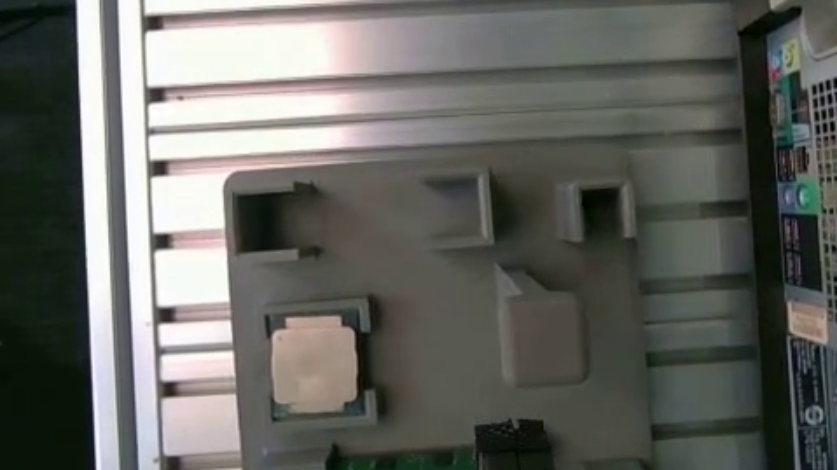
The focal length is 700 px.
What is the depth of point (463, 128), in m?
0.380
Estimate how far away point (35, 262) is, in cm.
120.5
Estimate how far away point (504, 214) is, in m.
0.373
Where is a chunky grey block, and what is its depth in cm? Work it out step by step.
Position in the image: (542, 338)
Edges: (498, 328), (583, 323)
Span in pixels = √((583 − 498)² + (328 − 323)²) = 85 px
Real span ≈ 2.9 cm
Depth = focal length × real span ÷ span in pixels = 700 × 2.9 ÷ 85 = 23.9 cm
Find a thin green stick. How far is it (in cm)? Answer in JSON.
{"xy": [378, 463], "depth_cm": 35.3}
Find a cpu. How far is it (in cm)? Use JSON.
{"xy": [313, 367], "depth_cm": 35.2}
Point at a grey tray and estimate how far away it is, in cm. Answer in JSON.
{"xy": [423, 266], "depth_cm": 37.0}
